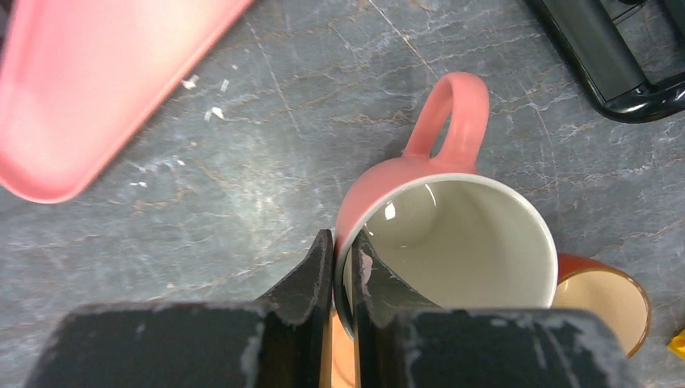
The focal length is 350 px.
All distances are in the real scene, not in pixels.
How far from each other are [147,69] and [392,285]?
213mm

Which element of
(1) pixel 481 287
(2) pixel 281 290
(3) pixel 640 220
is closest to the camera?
(2) pixel 281 290

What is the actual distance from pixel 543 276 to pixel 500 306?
0.94 inches

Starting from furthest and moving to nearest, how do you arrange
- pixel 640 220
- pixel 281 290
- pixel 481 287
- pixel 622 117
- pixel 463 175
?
pixel 640 220
pixel 622 117
pixel 481 287
pixel 463 175
pixel 281 290

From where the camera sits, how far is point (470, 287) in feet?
0.53

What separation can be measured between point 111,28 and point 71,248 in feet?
0.50

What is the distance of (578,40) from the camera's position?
192 mm

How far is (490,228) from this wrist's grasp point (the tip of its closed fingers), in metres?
0.07

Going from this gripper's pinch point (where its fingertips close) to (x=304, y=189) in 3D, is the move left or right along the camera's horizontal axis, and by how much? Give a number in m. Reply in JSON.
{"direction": "left", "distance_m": 0.027}

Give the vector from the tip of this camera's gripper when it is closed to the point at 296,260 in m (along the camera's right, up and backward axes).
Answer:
(-0.034, -0.027, -0.095)

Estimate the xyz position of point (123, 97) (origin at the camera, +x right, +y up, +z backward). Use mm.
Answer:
(-143, 62, -221)

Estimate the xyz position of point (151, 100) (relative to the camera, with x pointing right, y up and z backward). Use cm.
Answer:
(-12.3, 5.9, -21.7)

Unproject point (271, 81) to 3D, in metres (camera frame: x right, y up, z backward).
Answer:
(-0.049, 0.072, -0.220)

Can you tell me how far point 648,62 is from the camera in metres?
0.21

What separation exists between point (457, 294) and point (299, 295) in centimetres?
10.7

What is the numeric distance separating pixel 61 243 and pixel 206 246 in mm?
104

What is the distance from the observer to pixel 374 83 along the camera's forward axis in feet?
0.72

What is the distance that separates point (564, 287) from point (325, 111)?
6.69 inches

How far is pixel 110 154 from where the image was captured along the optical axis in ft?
0.72

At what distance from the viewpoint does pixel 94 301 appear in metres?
0.25

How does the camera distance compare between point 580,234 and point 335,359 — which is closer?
point 335,359

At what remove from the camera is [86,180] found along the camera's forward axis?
22.3 cm

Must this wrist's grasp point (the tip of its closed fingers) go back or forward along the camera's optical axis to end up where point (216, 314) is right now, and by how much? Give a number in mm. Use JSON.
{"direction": "back", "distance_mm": 115}

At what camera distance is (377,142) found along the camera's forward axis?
0.23 metres

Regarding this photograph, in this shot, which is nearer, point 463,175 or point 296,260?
point 463,175

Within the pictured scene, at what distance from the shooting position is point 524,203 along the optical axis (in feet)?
0.40

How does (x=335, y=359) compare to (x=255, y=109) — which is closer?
(x=335, y=359)
